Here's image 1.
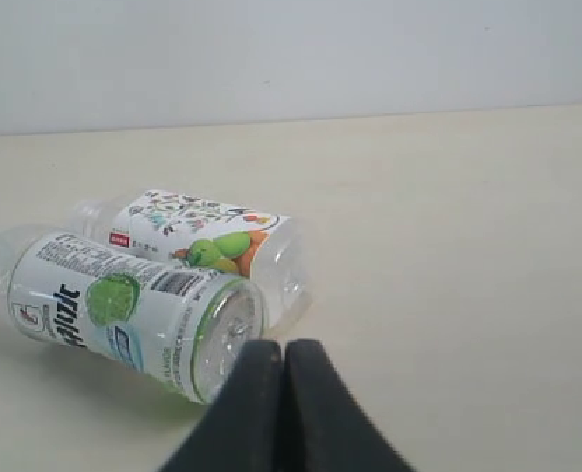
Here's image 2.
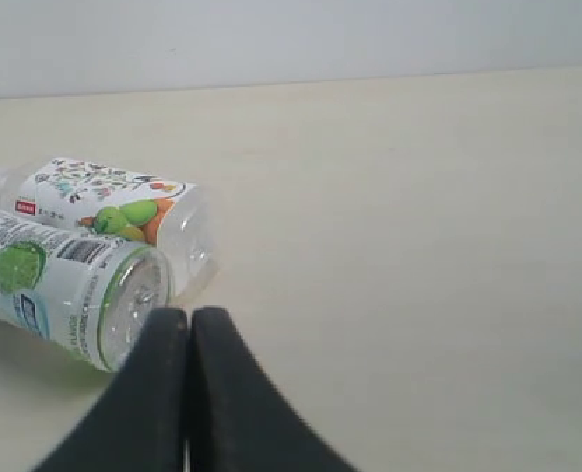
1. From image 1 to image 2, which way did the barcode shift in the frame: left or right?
left
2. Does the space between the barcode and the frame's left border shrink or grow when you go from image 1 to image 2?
shrink
